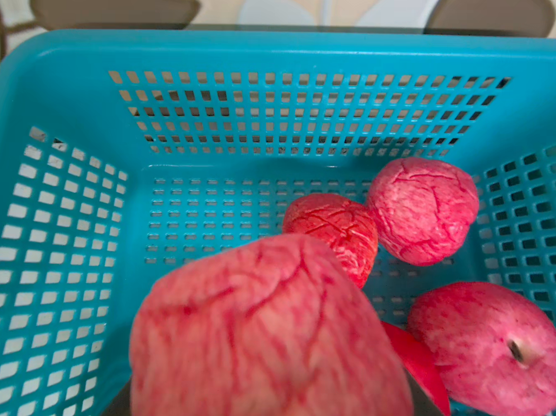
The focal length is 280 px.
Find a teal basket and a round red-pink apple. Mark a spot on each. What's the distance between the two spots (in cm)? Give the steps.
Teal basket: pixel (146, 147), depth ~ 22.6 cm
Round red-pink apple: pixel (491, 339), depth ~ 15.0 cm
Gap in the image plane ~ 24.7 cm
Depth gap = 22.6 - 15.0 = 7.6 cm
Distance = sqrt(gap in the image plane**2 + depth gap**2) = sqrt(24.7**2 + 7.6**2) = 25.8 cm
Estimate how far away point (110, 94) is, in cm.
18.2
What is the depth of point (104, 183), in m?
0.208
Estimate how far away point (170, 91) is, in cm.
18.1
